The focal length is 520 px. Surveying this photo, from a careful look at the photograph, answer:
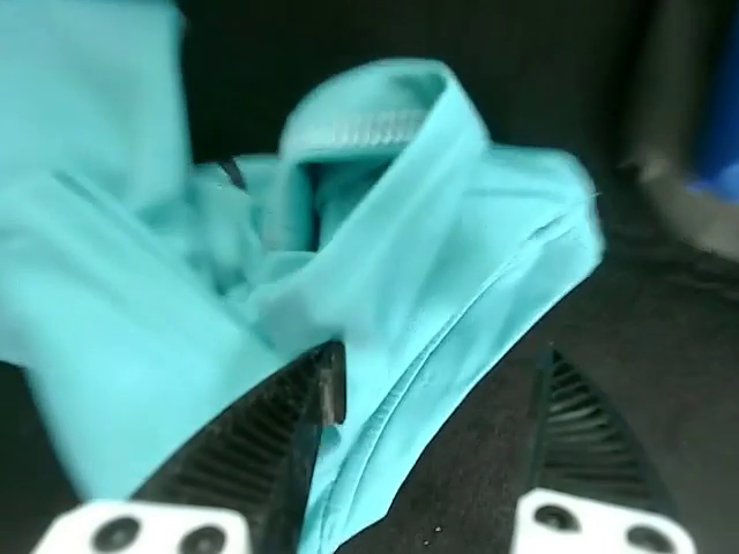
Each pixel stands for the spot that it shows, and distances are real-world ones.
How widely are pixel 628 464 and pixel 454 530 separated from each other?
0.470 feet

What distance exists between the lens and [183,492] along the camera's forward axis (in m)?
0.083

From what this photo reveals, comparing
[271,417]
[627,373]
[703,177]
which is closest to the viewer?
[271,417]

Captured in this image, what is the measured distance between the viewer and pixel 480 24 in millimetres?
176

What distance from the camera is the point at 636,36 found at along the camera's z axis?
17.7 centimetres

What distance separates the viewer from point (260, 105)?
182 millimetres

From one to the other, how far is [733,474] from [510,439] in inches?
3.55

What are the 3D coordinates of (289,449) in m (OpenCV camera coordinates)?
(-0.014, 0.033, 0.096)

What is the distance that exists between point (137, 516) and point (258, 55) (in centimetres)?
15.0

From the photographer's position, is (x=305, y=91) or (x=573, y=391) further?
(x=305, y=91)

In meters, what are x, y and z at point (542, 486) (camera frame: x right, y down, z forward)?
(0.028, 0.034, 0.082)

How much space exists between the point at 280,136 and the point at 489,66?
2.98 inches

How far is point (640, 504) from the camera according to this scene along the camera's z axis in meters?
0.079

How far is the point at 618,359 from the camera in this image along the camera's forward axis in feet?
0.647

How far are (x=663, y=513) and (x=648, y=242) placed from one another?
0.437 feet

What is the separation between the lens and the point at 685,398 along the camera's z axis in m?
0.200

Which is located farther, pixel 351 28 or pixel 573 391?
pixel 351 28

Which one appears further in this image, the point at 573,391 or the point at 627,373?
the point at 627,373

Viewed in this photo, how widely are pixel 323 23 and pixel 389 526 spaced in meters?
0.190

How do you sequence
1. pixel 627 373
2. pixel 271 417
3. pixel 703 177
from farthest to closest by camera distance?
pixel 627 373 → pixel 703 177 → pixel 271 417

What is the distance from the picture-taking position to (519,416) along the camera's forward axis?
0.201 metres

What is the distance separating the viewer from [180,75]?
7.11 inches

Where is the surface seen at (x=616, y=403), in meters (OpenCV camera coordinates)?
(0.096, 0.051, 0.200)
